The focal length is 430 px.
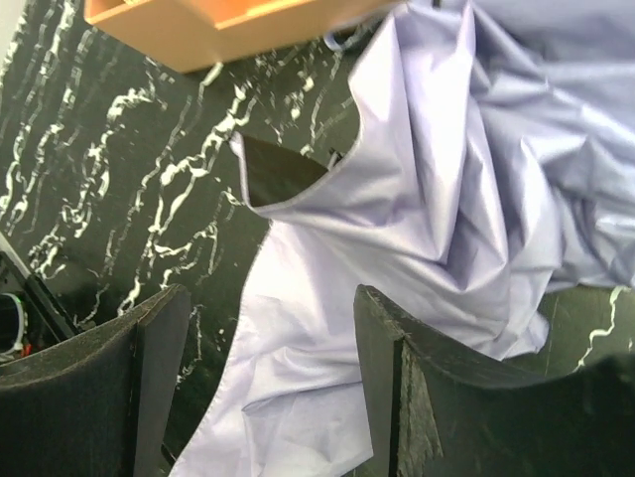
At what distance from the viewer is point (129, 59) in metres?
0.406

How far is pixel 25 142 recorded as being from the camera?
483 mm

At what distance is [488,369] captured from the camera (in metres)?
0.075

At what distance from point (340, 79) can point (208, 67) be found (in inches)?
4.99

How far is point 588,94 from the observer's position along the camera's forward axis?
0.199 m

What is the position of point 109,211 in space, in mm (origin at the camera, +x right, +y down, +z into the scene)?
(-200, -26, 401)

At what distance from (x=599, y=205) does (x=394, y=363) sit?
0.163m

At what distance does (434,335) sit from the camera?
3.89 inches

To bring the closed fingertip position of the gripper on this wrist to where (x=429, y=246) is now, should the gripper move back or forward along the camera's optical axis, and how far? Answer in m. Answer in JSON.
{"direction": "forward", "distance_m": 0.035}

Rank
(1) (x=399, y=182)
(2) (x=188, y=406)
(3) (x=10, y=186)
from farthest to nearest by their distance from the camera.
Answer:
(3) (x=10, y=186)
(2) (x=188, y=406)
(1) (x=399, y=182)

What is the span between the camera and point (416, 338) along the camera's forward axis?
95 mm

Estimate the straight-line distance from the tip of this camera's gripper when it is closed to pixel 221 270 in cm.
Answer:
19.2

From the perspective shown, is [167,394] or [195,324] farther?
[195,324]

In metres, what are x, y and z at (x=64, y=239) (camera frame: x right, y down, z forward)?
(-0.263, 0.002, 0.430)

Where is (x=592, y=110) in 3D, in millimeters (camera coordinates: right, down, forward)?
(122, -57, 198)

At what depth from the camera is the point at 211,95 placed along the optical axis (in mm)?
351

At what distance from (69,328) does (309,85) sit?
1.094 ft

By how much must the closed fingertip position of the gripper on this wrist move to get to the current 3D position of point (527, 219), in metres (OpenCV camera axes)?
(0.108, -0.028, 0.044)

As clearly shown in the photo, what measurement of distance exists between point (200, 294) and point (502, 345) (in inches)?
8.80

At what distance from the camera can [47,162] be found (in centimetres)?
45.9

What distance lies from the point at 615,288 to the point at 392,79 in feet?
0.501

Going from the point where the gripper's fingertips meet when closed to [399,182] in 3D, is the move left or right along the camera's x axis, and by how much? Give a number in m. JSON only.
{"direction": "right", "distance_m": 0.050}

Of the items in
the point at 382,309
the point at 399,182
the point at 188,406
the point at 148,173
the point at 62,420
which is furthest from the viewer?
the point at 148,173

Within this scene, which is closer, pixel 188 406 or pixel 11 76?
pixel 188 406

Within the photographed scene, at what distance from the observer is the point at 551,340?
22.8cm

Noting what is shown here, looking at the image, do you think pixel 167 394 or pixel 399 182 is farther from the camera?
pixel 399 182
